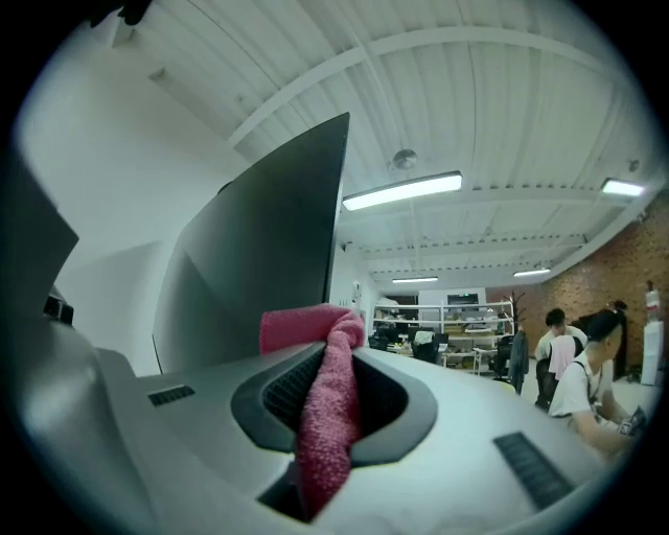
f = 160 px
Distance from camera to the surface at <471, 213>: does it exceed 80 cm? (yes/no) Yes
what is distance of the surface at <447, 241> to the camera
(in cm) 261.2 cm
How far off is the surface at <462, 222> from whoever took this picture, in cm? 202.9 cm
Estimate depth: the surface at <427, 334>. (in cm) 240.4 cm
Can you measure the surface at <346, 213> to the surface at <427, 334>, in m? 2.440 m
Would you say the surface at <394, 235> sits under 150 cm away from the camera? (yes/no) No
